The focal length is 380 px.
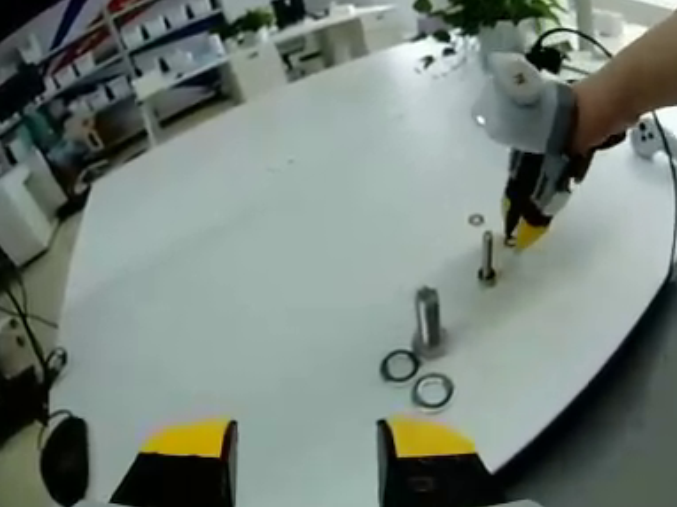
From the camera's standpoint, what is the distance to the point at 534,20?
789mm

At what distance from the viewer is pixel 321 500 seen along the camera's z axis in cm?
24.6

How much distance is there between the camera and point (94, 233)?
725 millimetres

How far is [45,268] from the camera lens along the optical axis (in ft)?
8.21

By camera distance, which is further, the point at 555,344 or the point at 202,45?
the point at 202,45

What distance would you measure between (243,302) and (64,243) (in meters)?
3.29

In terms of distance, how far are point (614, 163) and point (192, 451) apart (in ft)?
2.08

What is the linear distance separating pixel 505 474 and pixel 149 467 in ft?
0.86

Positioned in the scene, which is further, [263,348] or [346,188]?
[346,188]

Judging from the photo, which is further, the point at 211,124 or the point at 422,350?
the point at 211,124

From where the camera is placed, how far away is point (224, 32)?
277.8 cm

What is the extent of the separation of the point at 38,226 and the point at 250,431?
140.82 inches

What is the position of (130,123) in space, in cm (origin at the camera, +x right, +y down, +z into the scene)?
(-264.5, -170.4, 410.0)

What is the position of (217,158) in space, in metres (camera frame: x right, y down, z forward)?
(-0.279, -0.222, 0.823)

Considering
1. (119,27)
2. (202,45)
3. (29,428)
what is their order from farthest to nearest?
(119,27) > (202,45) > (29,428)

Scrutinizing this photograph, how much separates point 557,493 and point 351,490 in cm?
16.2

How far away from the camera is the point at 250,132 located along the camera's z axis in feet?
2.98

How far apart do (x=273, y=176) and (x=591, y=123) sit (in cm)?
53.5

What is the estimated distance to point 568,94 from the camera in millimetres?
247

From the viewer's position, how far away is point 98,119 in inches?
153.66

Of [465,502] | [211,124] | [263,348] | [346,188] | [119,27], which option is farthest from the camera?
[119,27]

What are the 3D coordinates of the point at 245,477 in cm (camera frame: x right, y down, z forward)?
(-7.4, 19.1, 27.1)

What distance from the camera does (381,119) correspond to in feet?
2.46
